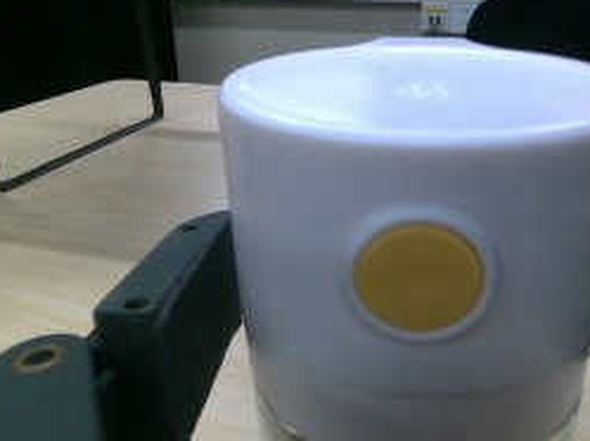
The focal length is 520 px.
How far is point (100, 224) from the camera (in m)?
0.319
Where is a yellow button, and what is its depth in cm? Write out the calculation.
Location: (420, 269)
Endpoints: (354, 277), (484, 277)
Size in the image = 484 - 354 = 130 px
Actual size ≈ 1.5 cm
Depth = focal length · actual size / size in the image = 520 · 1.5 / 130 = 6.0 cm
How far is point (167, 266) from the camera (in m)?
0.074
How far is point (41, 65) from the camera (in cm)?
147.0
